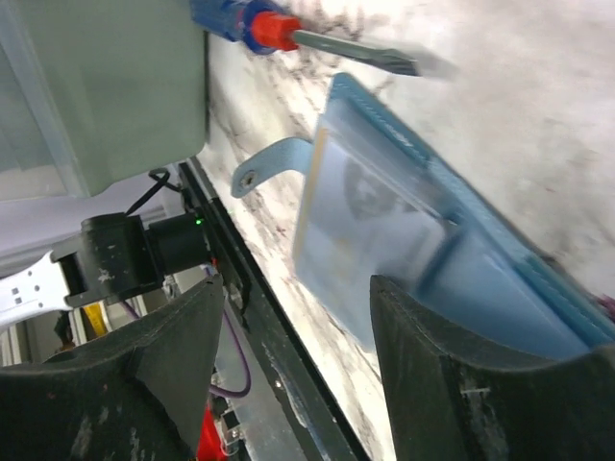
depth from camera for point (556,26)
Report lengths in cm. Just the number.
8.5
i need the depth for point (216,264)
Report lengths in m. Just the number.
0.439
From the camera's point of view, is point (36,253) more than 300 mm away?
Yes.
